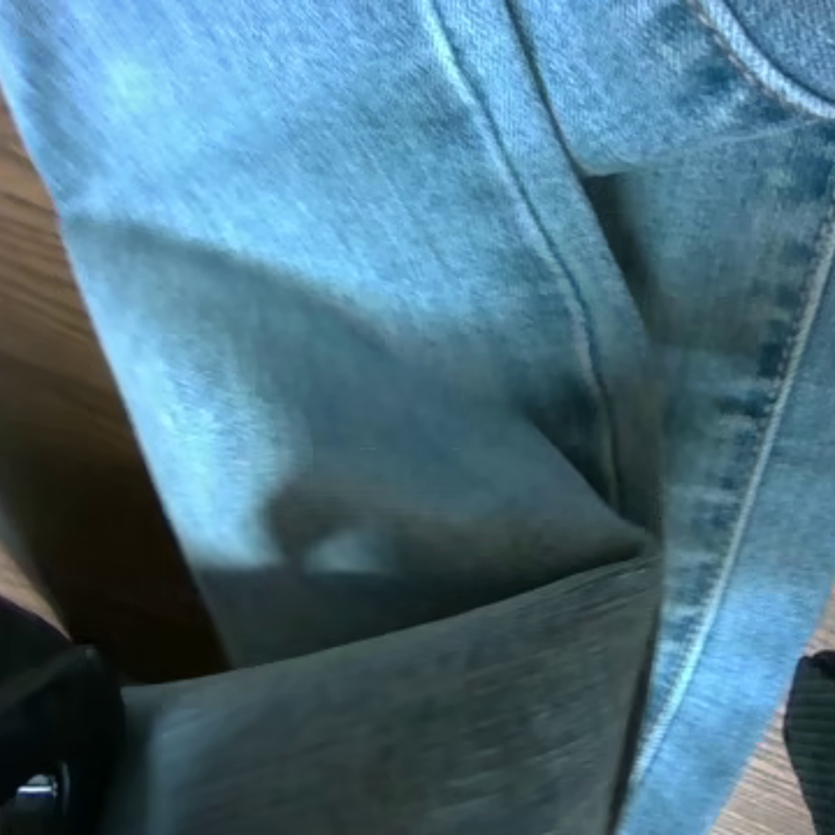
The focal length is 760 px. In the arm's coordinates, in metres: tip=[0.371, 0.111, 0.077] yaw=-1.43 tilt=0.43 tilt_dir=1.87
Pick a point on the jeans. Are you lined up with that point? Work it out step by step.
Jeans: at (523, 253)
Spot straight below the gripper: (607, 422)
Gap right in the picture ≈ -0.018 m
Gap up in the picture ≈ 0.034 m
Picture right, in the arm's axes = (cos(yaw), sin(yaw)) = (cos(-1.43), sin(-1.43)) = (0.140, -0.990)
Picture up, in the arm's axes = (-sin(yaw), cos(yaw)) = (0.990, 0.140)
Move = gap right × picture right + gap up × picture up = -0.018 × (0.140, -0.990) + 0.034 × (0.990, 0.140) = (0.031, 0.023) m
New position = tip + move = (0.371, 0.111) + (0.031, 0.023) = (0.402, 0.134) m
Length of the move = √(0.031² + 0.023²) = 0.039 m
Lined up (within 0.02 m)? 0.039 ≥ 0.02, so no
